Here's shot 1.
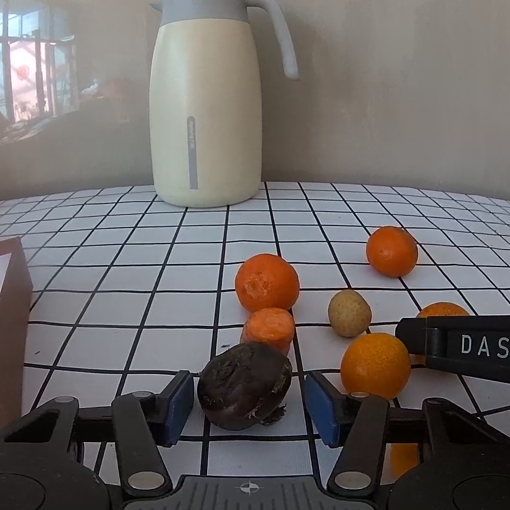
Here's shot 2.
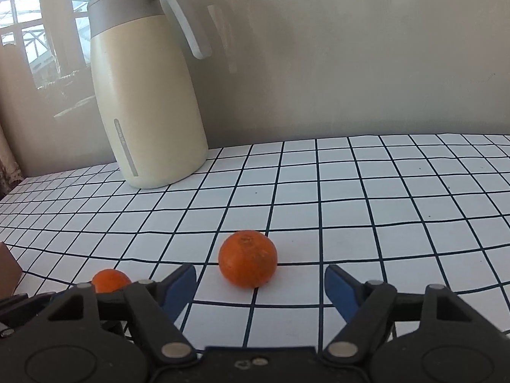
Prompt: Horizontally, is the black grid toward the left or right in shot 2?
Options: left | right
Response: right

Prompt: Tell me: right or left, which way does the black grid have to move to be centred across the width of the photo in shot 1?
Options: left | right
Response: right

